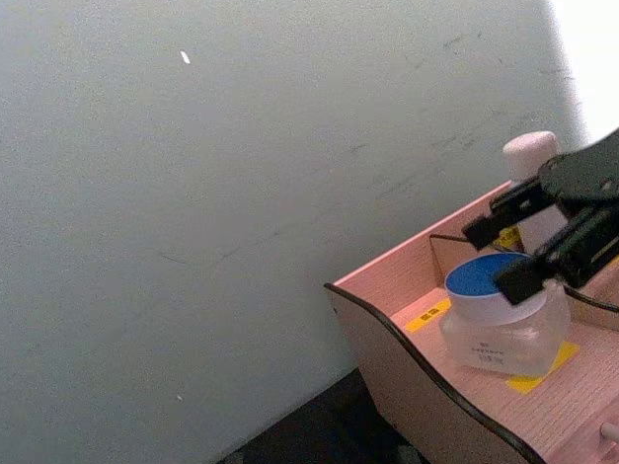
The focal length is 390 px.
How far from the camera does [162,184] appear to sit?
394 mm

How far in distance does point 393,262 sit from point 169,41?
320 mm

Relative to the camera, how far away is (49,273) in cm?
37.4

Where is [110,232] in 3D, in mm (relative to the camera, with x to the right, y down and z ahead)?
(-197, 0, 385)

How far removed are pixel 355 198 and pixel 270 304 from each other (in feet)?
0.529

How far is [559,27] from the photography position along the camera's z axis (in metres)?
0.546

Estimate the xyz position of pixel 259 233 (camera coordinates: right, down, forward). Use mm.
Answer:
(-56, 2, 437)

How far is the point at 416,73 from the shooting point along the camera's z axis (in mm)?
473

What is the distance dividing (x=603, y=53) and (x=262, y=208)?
539 millimetres

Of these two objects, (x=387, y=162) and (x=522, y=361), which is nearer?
(x=522, y=361)

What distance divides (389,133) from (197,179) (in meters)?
0.234

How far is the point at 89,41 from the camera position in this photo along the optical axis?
0.353 m

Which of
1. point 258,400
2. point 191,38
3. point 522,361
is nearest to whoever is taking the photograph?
point 522,361

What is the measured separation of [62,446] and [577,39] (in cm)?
82.5

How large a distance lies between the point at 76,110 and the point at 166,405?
1.051ft

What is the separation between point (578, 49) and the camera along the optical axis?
552mm

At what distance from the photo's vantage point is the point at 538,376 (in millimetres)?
299

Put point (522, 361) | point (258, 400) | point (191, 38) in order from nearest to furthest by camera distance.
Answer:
point (522, 361) < point (191, 38) < point (258, 400)

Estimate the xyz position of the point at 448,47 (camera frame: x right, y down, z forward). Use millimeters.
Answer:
(176, -233, 483)

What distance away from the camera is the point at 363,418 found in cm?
42.6

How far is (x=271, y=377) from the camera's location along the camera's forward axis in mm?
472

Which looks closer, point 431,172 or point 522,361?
point 522,361
